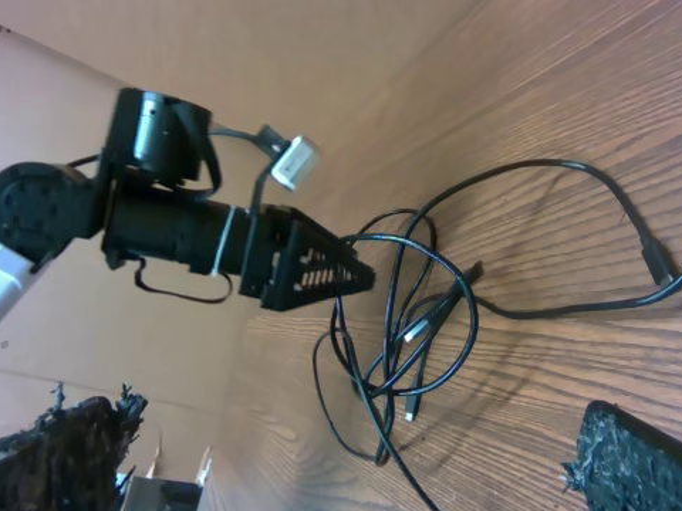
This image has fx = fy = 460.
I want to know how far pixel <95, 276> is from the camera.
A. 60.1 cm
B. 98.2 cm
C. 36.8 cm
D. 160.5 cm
B
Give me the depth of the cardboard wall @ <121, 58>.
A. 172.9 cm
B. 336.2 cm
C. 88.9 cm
C
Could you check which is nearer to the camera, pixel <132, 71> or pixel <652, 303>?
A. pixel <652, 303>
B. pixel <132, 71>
A
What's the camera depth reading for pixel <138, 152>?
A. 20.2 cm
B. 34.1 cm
B
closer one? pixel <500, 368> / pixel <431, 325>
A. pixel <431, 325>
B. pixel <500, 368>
B
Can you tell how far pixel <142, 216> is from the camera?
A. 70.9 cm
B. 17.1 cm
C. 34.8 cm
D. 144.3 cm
C
